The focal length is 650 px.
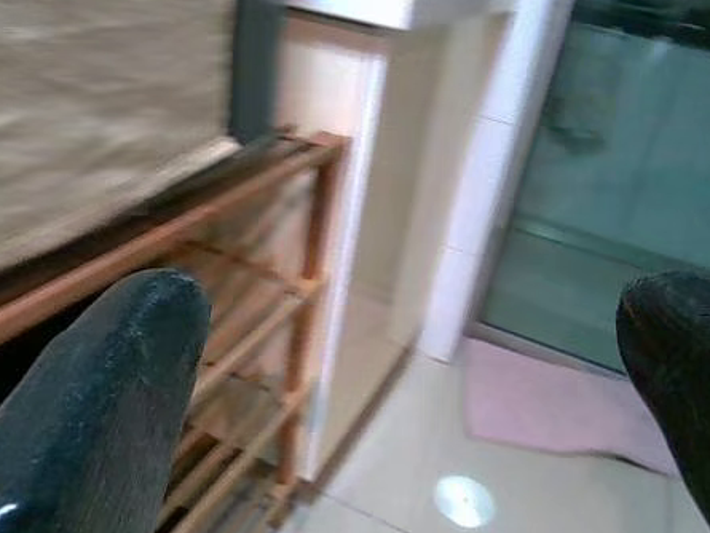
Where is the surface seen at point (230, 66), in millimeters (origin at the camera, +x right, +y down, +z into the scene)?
(-96, -154, 492)

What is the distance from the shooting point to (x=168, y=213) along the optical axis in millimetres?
480

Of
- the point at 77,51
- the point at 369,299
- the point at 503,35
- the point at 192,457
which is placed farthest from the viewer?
the point at 503,35

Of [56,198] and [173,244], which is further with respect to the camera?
[173,244]

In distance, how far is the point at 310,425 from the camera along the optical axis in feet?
3.019

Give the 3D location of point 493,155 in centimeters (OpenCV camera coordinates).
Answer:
(24.6, -19.8, 114.5)

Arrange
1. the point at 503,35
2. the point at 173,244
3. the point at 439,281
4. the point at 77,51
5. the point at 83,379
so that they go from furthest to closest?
the point at 439,281, the point at 503,35, the point at 173,244, the point at 77,51, the point at 83,379

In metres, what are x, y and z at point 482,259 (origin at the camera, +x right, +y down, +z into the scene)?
(0.245, -0.015, 1.251)

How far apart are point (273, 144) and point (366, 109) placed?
127 millimetres

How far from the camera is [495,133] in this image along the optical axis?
1.128 meters

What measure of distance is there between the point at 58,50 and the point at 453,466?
0.940 m

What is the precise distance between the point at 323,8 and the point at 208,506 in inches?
22.15

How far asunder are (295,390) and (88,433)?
2.720ft

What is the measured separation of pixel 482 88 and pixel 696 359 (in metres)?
1.051

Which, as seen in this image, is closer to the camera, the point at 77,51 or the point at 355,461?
the point at 77,51

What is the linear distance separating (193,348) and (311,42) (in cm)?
63.7

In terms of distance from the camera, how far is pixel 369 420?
3.819ft

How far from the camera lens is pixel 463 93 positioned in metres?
0.981

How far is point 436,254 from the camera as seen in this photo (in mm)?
1200

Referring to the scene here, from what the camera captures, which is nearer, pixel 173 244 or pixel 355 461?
pixel 173 244

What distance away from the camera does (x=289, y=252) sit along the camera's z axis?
78.7cm

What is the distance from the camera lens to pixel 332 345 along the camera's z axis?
85.6 centimetres

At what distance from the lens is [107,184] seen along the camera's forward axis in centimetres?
40.1
